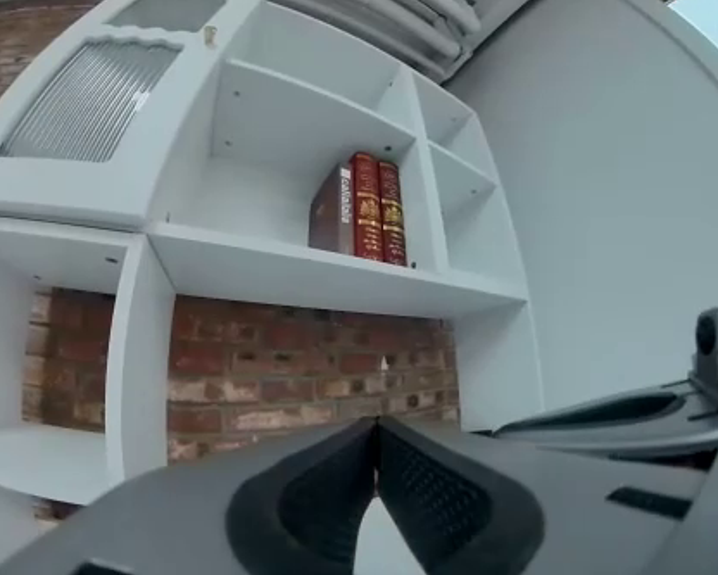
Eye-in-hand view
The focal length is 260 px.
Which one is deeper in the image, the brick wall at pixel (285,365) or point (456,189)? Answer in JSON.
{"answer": "point (456,189)"}

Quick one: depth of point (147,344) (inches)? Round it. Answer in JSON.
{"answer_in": 10}

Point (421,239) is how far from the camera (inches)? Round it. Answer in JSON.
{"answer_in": 18}

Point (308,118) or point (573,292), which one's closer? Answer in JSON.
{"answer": "point (308,118)"}

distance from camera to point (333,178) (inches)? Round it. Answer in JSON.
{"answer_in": 19}

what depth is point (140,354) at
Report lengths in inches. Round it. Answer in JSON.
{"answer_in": 9}

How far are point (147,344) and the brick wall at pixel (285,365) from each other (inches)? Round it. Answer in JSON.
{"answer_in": 12}

